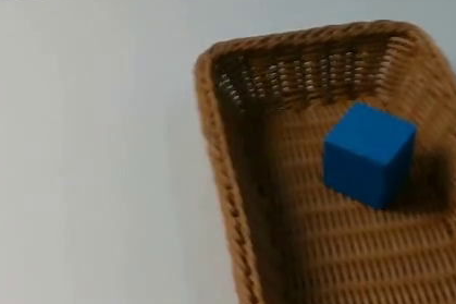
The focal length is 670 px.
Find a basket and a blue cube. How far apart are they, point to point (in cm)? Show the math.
Basket: at (345, 282), depth ≈ 47.0 cm
Blue cube: at (370, 146), depth ≈ 47.7 cm
Gap in the image plane ≈ 9.8 cm
Depth gap = 47.7 - 47.0 = 0.7 cm
Distance = sqrt(gap in the image plane^2 + depth gap^2) = sqrt(9.8^2 + 0.7^2) = 9.8 cm
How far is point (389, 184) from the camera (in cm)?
48.9
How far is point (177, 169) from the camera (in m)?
0.56
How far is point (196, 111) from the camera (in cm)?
60.7
